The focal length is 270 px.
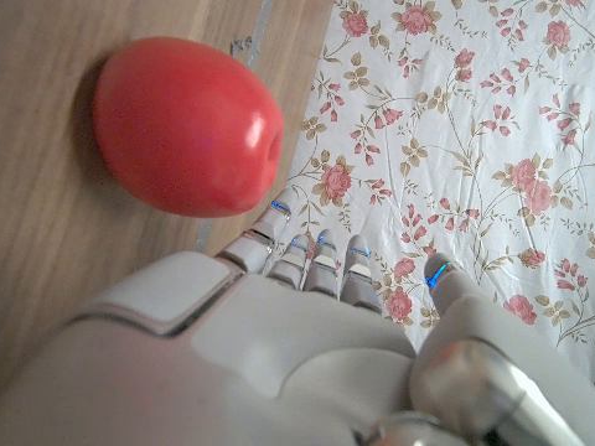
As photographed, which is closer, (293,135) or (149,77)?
(149,77)

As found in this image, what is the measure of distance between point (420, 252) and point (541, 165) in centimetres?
27.3

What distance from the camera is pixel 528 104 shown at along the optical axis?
1.560 feet

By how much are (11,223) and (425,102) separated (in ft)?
1.827

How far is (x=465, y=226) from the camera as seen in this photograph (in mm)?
468

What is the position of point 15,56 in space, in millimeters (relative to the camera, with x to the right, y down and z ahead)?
(-82, -45, 92)

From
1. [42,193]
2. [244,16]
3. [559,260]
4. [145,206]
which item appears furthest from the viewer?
[559,260]

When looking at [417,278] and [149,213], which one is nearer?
[149,213]

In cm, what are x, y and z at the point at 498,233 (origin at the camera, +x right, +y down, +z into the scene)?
(36.8, 1.8, 46.3)

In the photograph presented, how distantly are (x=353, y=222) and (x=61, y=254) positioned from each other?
0.412m

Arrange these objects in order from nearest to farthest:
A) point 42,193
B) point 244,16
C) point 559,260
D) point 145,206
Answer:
point 42,193
point 145,206
point 244,16
point 559,260

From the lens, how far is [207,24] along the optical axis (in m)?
0.175

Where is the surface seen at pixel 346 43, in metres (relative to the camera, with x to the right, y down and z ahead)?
(0.096, -0.315, 0.523)

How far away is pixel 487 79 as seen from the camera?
1.594 ft

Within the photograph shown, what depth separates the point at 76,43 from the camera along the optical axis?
0.351ft

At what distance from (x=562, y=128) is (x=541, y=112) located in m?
0.048

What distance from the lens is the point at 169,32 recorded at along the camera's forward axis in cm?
14.7

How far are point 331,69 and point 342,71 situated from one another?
2.1cm

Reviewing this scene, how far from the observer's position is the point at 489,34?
0.491 m

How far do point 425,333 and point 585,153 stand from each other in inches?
16.90

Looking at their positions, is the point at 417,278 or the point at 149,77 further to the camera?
the point at 417,278

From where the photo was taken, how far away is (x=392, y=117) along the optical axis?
0.498 meters

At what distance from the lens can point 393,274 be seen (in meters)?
0.468
